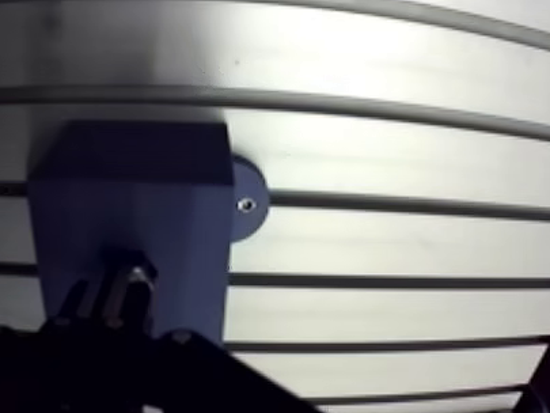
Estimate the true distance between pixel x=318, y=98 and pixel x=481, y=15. approx. 0.10 m
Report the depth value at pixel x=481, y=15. approx. 0.23 m
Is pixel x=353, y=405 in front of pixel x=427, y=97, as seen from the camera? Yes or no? no
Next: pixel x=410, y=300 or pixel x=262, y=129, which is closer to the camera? pixel x=262, y=129
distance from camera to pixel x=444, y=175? approx. 0.27 m
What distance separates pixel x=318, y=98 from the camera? approx. 0.25 m
